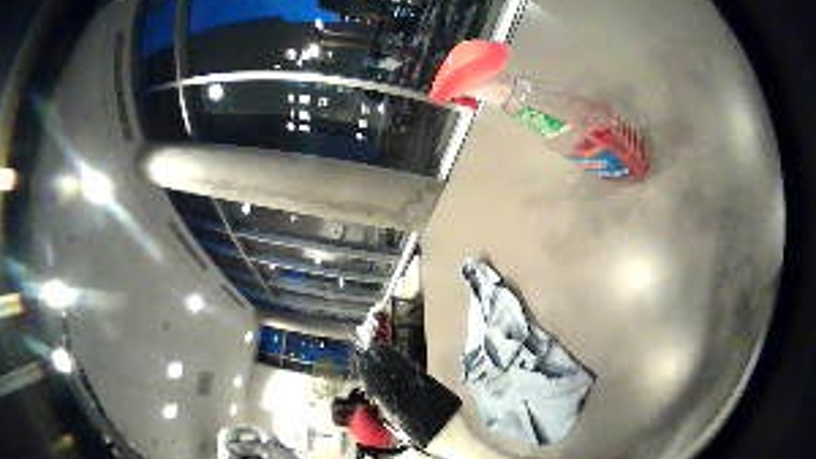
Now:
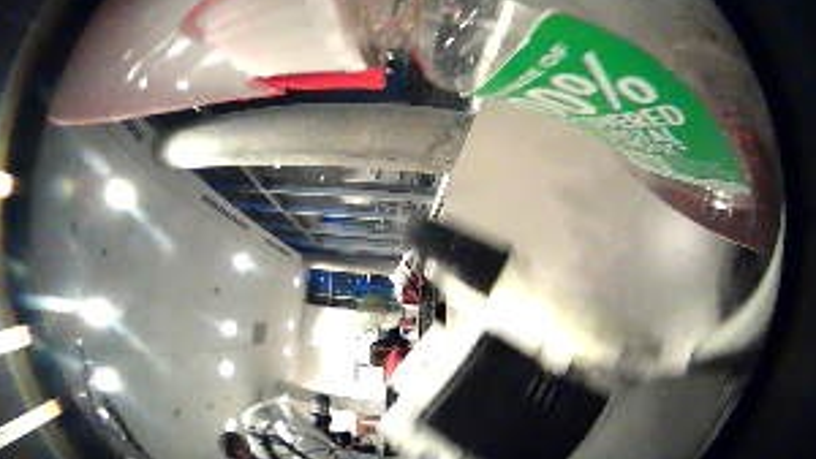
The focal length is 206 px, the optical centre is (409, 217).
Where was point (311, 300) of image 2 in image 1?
[262, 359]
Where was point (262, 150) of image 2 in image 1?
[240, 186]
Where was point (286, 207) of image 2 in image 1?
[249, 254]
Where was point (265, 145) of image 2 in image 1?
[243, 181]
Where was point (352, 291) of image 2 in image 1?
[305, 356]
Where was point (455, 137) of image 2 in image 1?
[427, 199]
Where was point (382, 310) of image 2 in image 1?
[338, 377]
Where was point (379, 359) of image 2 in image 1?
[342, 418]
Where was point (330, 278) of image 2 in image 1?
[284, 338]
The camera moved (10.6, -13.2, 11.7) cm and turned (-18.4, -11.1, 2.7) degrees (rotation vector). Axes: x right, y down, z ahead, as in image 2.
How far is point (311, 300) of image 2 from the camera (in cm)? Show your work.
In image 1: (262, 359)
Lens distortion: too large to triangulate
Depth ≈ 673.0 cm
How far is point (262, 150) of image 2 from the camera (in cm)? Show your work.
In image 1: (240, 186)
Lens distortion: too large to triangulate
Depth ≈ 154.3 cm
